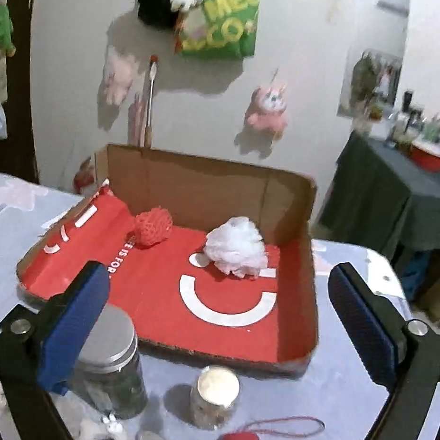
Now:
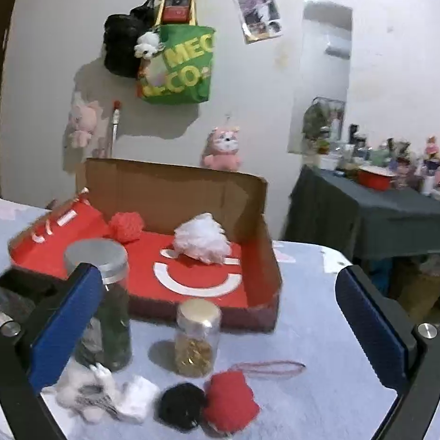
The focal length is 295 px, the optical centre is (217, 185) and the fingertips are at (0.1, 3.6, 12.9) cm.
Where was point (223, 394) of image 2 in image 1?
out of view
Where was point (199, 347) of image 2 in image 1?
[216, 410]
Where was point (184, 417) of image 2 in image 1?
out of view
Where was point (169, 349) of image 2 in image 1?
[185, 395]
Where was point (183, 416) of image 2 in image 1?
out of view
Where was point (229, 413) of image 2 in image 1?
out of view
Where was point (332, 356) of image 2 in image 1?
[354, 411]
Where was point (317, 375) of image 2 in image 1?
[333, 434]
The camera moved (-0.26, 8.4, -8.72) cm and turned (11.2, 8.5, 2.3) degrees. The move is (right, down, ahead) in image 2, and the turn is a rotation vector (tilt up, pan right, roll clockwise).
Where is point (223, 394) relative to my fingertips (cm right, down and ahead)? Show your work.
In image 1: out of view, so can't triangulate
Depth by eye ≈ 20.2 cm
Right of the camera ≈ 0.5 cm
Down from the camera ≈ 17.7 cm
From the fingertips = (right, down, depth) - fingertips = (0.5, 17.7, 20.2) - (0.1, 3.6, 12.9) = (0.4, 14.1, 7.3) cm
Would the fingertips close on that exact spot? no
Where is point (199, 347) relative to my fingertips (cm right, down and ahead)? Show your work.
In image 1: (216, 410)
Lens distortion: too large to triangulate
Depth by eye ≈ 23.8 cm
Right of the camera ≈ -1.6 cm
Down from the camera ≈ 14.8 cm
From the fingertips = (right, down, depth) - fingertips = (-1.6, 14.8, 23.8) - (0.1, 3.6, 12.9) = (-1.7, 11.2, 10.9) cm
Would the fingertips close on that exact spot? no
